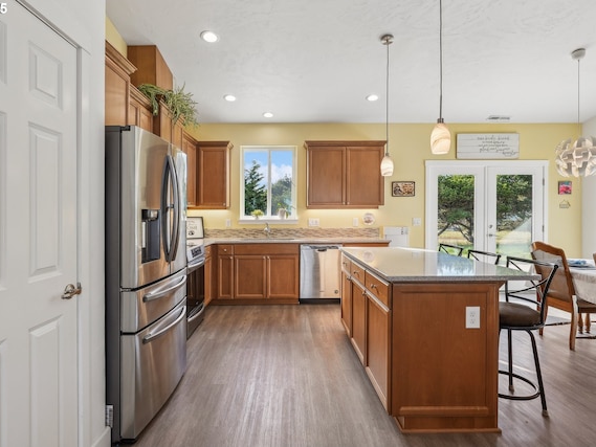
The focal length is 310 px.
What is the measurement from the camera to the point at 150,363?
6.05 ft

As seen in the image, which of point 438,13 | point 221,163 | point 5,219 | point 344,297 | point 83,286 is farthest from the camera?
point 221,163

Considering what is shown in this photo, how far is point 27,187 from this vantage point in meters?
1.20

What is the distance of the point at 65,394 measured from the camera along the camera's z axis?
54.9 inches

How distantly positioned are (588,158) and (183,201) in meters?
4.03

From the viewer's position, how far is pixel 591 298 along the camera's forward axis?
2.78 m

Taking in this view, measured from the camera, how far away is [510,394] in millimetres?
2182

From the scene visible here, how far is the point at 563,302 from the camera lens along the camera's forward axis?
3004 mm

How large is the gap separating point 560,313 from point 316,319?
10.1 feet

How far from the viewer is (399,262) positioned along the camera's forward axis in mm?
2283

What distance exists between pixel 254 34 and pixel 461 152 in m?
3.87

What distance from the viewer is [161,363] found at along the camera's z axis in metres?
1.96

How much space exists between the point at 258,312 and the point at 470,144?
4272mm

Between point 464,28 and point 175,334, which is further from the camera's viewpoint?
point 464,28

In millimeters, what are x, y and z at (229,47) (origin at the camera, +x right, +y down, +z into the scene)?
(-666, -1717, 3043)

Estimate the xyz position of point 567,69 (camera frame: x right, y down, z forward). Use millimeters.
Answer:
(3014, -1725, 3541)

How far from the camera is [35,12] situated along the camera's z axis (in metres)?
1.22

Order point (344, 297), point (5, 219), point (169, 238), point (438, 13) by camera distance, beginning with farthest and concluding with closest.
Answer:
point (344, 297) > point (438, 13) > point (169, 238) > point (5, 219)

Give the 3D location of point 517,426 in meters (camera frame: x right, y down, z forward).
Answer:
(1.29, 1.19, 1.85)

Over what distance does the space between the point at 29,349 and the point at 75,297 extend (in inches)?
11.7

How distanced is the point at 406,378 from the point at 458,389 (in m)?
0.30

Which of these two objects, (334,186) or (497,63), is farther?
(334,186)

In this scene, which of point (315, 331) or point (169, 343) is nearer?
point (169, 343)
